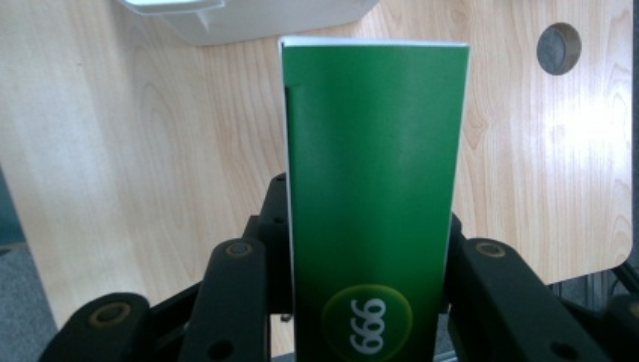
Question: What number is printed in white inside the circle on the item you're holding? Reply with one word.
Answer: 999

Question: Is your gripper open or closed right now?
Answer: It is closed around a green box.

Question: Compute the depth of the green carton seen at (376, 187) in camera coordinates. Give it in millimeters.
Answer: around 64 millimeters

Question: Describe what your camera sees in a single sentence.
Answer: A black gripper is holding a green box with a number printed on it above a light wood-grain table, with part of a pale plastic container at the top edge and a round hole in the tabletop on the right.

